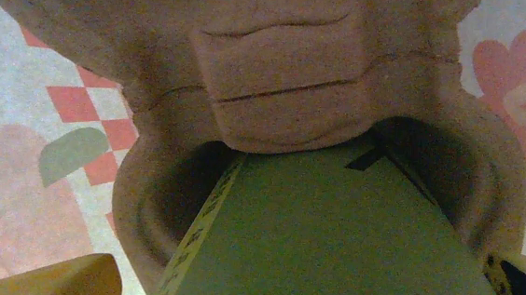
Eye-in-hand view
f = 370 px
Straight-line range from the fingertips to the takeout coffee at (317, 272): 4 cm.
